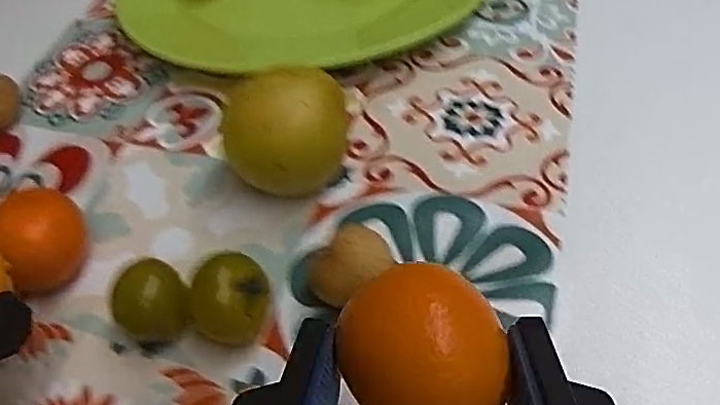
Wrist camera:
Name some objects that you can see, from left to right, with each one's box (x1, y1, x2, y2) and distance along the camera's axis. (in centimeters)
- yellow-green round fruit: [109, 257, 189, 344], 18.6 cm
- yellow-green round fruit: [188, 252, 271, 346], 18.9 cm
- yellow-green round fruit: [221, 68, 350, 196], 21.5 cm
- small brown fruit: [308, 224, 397, 308], 19.9 cm

